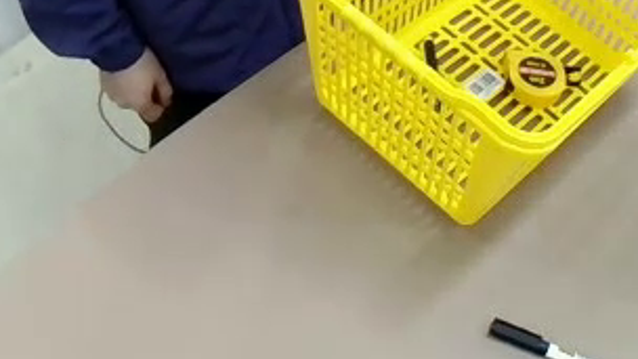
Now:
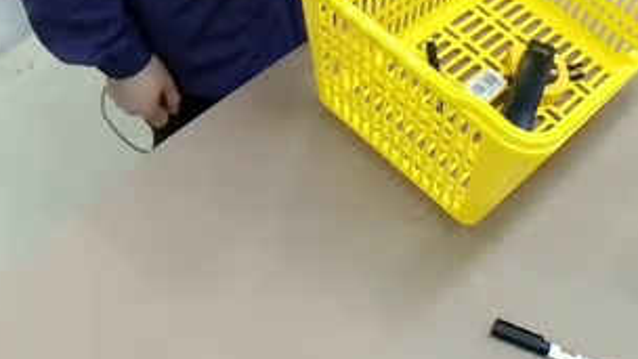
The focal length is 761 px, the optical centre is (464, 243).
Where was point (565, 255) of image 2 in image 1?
[563, 254]
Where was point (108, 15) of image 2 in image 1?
[101, 9]
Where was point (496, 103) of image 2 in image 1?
[494, 103]
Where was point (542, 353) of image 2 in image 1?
[540, 353]
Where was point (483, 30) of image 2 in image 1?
[481, 29]
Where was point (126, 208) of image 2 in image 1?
[124, 208]
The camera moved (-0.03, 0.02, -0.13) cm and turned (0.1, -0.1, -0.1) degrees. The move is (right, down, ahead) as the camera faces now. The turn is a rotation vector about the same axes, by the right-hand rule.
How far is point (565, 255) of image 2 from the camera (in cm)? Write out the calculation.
Same point in image 1: (563, 254)
Lens distortion: small
With the camera's turn undone = (563, 254) rotated by (-0.1, 0.1, 0.1) degrees = (564, 256)
Disparity in x = 564 - 565 = -1 px, too small to triangulate
Depth ≈ 67.5 cm
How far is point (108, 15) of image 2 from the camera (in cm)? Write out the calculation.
Same point in image 1: (101, 9)
Lens distortion: too large to triangulate
Depth ≈ 71.5 cm
